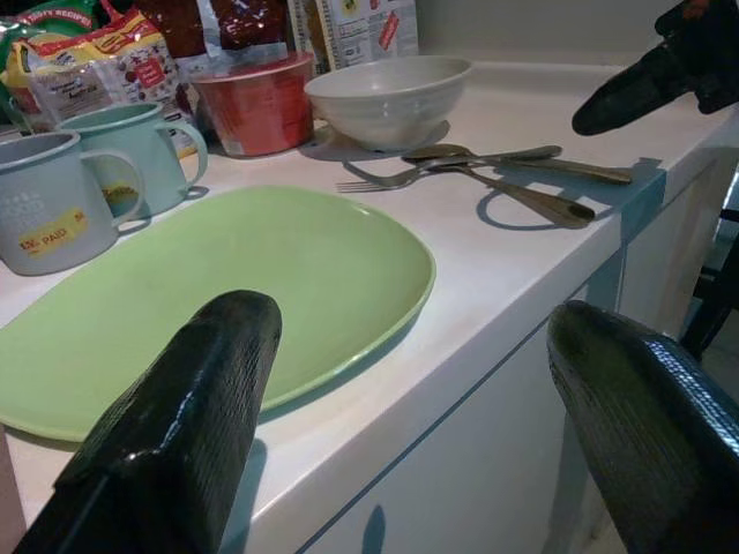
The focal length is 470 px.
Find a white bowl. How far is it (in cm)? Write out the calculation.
Pixel: (386, 103)
Opposite edges: (323, 116), (461, 93)
Apparent size = sqrt((461 - 323)**2 + (116 - 93)**2) = 140 px
Actual size ~ 12.2 cm
Depth = focal length * actual size / apparent size = 470 * 12.2 / 140 = 41.0 cm
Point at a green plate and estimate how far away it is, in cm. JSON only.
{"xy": [348, 274], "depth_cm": 27.6}
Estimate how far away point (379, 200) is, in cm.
35.9
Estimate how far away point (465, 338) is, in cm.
22.2
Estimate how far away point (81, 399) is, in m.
0.204
